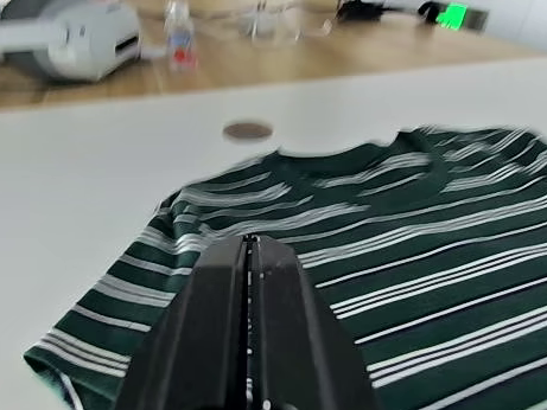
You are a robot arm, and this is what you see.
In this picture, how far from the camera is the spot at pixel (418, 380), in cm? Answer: 16.0 cm from the camera.
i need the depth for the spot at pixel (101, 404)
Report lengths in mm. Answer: 144 mm.
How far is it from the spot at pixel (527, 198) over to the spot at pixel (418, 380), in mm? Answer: About 195 mm apart.
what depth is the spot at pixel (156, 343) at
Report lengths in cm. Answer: I'd say 5.8 cm.
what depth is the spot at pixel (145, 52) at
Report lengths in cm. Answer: Approximately 53.2 cm.
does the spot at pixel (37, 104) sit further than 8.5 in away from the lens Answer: Yes.
